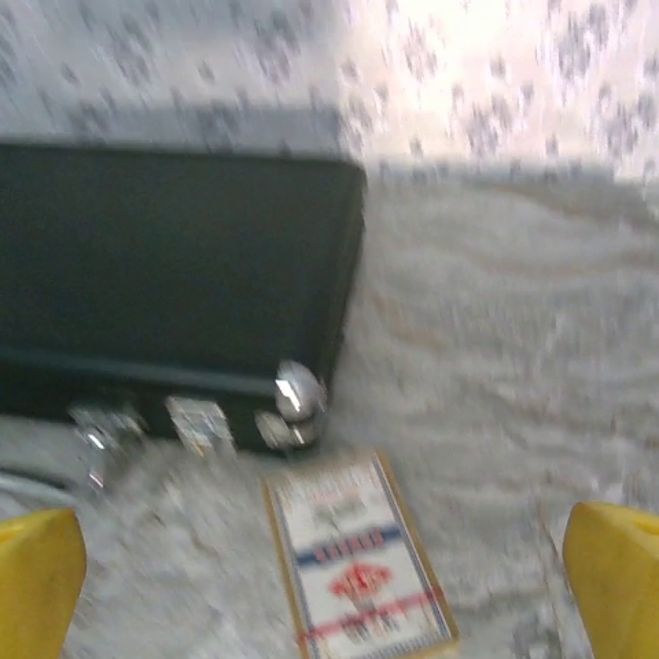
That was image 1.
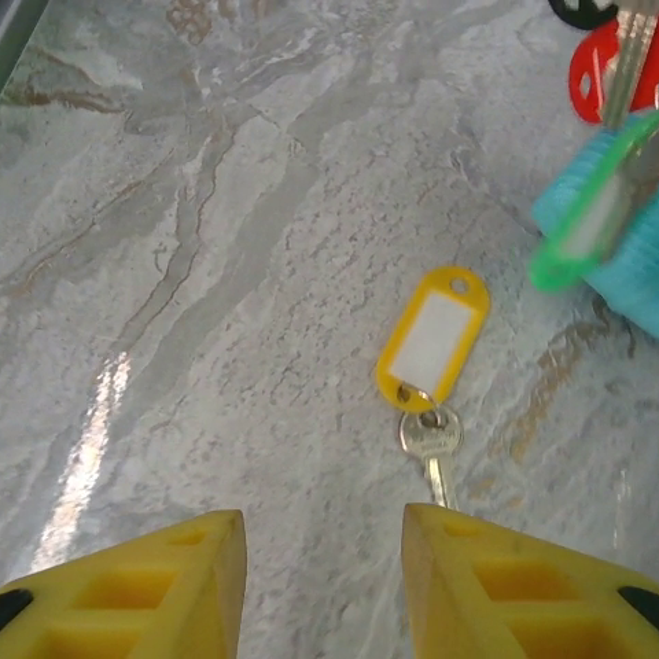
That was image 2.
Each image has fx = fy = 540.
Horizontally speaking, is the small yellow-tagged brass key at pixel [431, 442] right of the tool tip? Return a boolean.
True

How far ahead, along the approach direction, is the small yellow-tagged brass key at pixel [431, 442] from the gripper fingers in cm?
5.3

